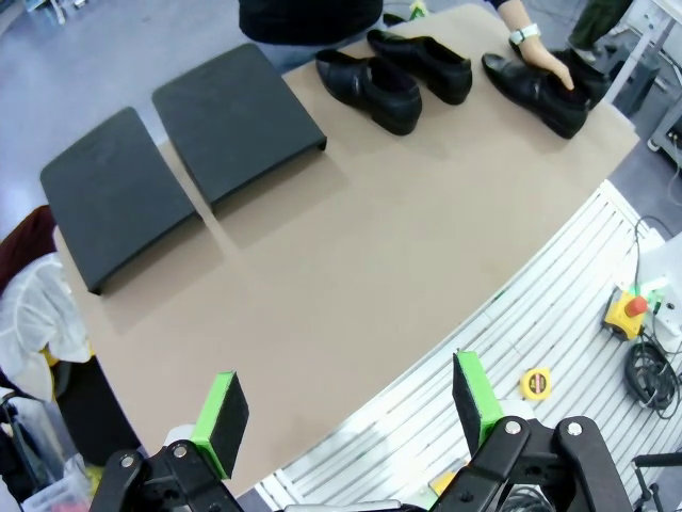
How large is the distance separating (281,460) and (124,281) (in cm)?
37.9

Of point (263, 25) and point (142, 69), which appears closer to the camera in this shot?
point (263, 25)

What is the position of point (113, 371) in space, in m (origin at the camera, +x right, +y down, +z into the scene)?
(-0.357, 0.170, 0.518)

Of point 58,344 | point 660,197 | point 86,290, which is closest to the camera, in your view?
point 86,290

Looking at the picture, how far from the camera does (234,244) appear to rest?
0.600 meters

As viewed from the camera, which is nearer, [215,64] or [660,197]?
[215,64]

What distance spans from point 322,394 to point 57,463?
1.459 meters

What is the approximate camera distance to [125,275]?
0.577 m

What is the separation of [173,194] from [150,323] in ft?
0.664

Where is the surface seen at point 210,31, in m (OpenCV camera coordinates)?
(-0.868, -1.523, 2.142)

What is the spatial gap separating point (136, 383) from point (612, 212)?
1.060 meters

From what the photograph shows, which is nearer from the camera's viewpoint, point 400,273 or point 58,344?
point 400,273

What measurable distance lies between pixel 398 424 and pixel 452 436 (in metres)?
0.101

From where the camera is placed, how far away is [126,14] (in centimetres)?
232.5

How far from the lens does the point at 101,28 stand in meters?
2.274

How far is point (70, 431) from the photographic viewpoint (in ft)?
3.052

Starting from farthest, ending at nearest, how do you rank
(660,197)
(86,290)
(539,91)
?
(660,197)
(539,91)
(86,290)

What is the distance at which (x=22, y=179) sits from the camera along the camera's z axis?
1727 millimetres

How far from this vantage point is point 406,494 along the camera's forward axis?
22.87 inches

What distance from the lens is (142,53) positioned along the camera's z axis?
6.867 feet

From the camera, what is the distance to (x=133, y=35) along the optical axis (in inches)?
86.26

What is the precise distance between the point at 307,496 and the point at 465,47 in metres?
1.003

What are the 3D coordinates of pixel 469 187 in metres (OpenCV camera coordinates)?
(0.222, -0.132, 0.645)
